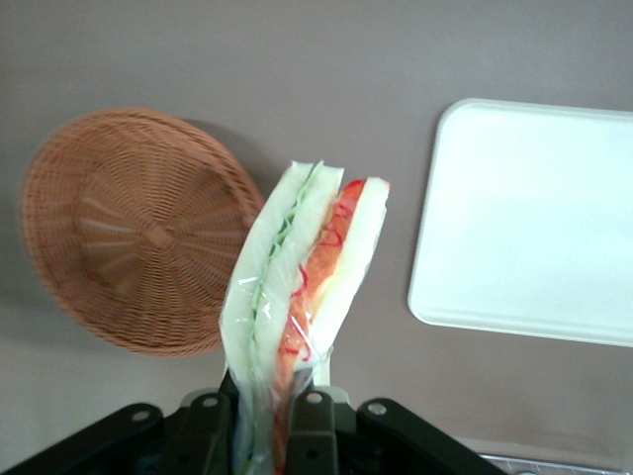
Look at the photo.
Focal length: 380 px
The image puts the sandwich @ (x=307, y=276) at a depth of 0.138 m.
From the lens, the empty basket @ (x=129, y=232) is about 0.473 m away.
The actual distance between pixel (x=249, y=376) and the sandwich @ (x=307, y=276) is close to 0.039 m.
Of pixel (x=301, y=349) and pixel (x=452, y=306), the more distant from the viewpoint is pixel (x=452, y=306).
Between pixel (x=123, y=27) and pixel (x=249, y=376), the greater distance from the camera belongs to pixel (x=123, y=27).
Of pixel (x=582, y=263) and pixel (x=264, y=341), the camera is closer to pixel (x=264, y=341).
The direct distance between pixel (x=301, y=349) and the empty basket @ (x=129, y=232) works out to 0.416 m.
